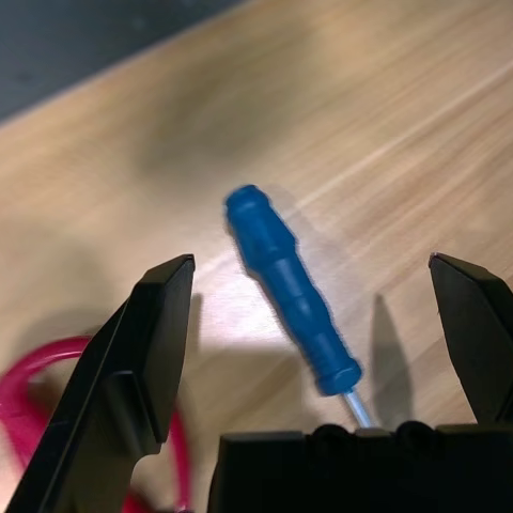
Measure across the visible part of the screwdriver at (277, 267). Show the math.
Actual span ≈ 8.3 cm
Edge pixels: (239, 189), (340, 393)
Span in the image = √((340 − 239)² + (393 − 189)²) = 228 px
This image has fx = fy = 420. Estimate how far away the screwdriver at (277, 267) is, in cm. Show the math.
Distance = focal length × actual span / span in the image = 420 × 8.3 / 228 = 15.3 cm
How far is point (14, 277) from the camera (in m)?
0.159
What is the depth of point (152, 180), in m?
0.173
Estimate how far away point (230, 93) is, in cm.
18.5
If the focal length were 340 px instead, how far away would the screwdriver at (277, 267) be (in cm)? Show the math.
Distance = focal length × actual span / span in the image = 340 × 8.3 / 228 = 12.4 cm
